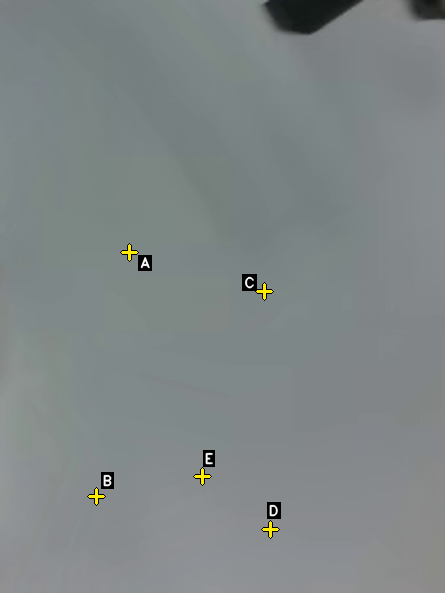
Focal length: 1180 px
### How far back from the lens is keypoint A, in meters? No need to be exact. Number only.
0.31

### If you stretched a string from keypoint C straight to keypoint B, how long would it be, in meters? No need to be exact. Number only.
0.07

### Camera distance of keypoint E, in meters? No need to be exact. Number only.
0.31

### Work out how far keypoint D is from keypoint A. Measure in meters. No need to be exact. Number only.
0.08

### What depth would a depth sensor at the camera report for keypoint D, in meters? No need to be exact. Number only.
0.31

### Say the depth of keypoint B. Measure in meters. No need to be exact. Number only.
0.30

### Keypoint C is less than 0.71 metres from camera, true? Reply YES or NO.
YES

